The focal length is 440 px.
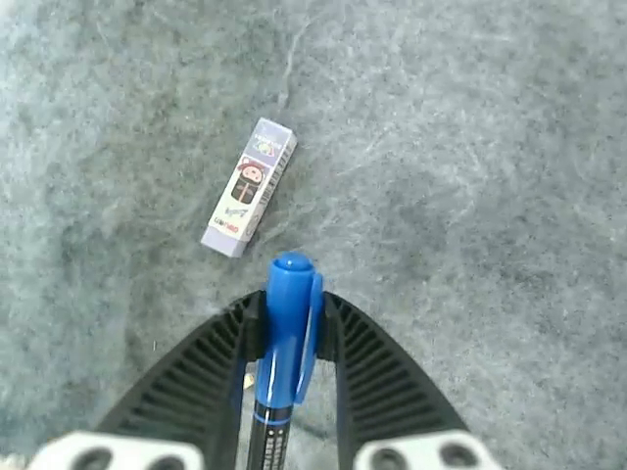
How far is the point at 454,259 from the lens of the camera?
7.75 inches

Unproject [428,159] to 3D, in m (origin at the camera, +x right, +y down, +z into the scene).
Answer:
(0.048, -0.035, 0.200)

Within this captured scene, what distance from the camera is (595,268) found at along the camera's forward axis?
192 millimetres

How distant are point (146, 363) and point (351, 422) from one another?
6.00 inches

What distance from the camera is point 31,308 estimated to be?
21.4cm

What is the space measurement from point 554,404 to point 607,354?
0.103ft

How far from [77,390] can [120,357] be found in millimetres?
26

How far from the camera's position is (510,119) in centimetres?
19.8

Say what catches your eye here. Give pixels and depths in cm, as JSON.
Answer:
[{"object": "eraser", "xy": [250, 187], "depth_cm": 19.1}]

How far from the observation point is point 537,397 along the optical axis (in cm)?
19.1

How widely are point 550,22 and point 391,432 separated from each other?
0.20 meters

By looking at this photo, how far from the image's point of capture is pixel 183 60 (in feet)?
0.70

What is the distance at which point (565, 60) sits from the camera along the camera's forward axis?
19.8 cm

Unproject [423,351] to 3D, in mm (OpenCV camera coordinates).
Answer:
(45, 51, 196)

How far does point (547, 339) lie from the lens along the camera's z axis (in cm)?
19.2
